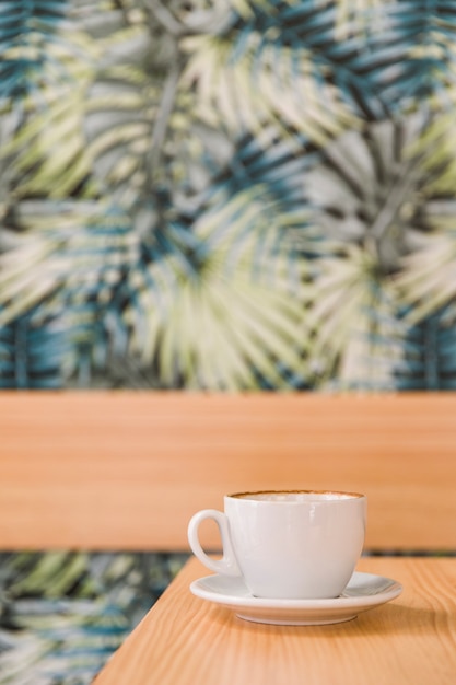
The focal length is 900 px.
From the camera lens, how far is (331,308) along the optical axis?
150cm

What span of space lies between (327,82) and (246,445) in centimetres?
62

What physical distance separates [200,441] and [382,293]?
0.39 meters

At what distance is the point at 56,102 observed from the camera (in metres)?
1.56

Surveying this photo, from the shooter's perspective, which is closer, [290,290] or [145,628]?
[145,628]

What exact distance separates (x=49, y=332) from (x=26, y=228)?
186 mm

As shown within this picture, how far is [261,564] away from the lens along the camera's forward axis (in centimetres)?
67

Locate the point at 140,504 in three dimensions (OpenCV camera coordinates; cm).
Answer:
(-14, 26, 146)

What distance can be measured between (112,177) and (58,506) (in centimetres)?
56

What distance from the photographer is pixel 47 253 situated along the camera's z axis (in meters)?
1.56

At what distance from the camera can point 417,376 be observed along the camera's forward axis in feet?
4.91

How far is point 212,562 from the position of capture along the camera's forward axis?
0.72m

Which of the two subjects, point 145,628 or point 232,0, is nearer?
point 145,628

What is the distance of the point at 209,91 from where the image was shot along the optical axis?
1.54m

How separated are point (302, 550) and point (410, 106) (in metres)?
1.04

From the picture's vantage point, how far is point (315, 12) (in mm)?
1522

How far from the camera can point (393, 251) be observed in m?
1.51

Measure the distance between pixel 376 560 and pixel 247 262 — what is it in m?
0.65

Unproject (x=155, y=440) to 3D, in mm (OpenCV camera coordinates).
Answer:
(-117, 159, 1459)

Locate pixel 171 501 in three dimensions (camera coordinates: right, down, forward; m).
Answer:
(-0.09, 0.26, 1.45)
